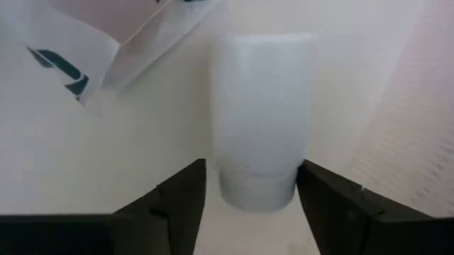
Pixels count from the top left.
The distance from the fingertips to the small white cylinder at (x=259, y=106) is 1.5 in.
